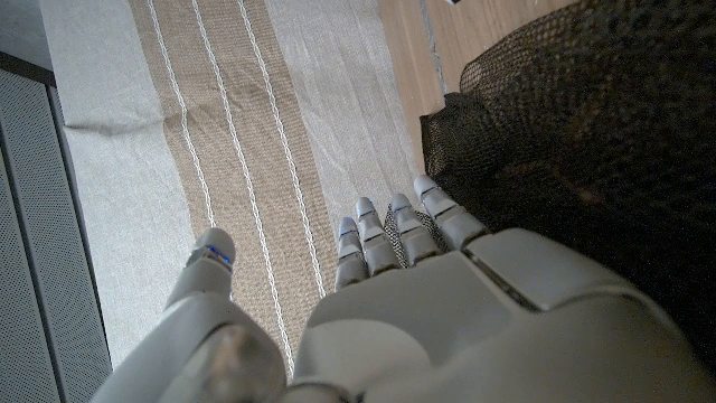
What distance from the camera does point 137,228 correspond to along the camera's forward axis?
0.605 meters

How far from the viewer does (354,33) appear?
567 mm

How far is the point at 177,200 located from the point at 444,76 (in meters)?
0.620

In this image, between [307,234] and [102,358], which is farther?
[102,358]

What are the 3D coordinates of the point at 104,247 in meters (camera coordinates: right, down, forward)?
(-0.610, 0.091, 0.613)

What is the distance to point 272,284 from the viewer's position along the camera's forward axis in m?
0.566

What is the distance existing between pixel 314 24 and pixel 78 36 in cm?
60.6

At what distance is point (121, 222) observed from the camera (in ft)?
2.000

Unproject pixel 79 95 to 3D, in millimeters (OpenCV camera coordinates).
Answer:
(-686, -259, 628)

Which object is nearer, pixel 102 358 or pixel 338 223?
pixel 338 223

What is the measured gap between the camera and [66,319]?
1073 mm

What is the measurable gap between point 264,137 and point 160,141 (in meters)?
0.256

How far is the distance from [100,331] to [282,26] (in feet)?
4.950

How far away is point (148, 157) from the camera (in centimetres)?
59.9

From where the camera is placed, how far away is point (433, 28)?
277mm

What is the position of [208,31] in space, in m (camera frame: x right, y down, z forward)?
(-0.345, -0.387, 0.597)

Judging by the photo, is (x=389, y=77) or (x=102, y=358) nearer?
(x=389, y=77)

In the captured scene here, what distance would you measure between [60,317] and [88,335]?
13.5 centimetres

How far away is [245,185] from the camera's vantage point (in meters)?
0.578

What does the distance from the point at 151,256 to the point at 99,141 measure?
29.3cm

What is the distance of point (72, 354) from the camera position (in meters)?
1.067
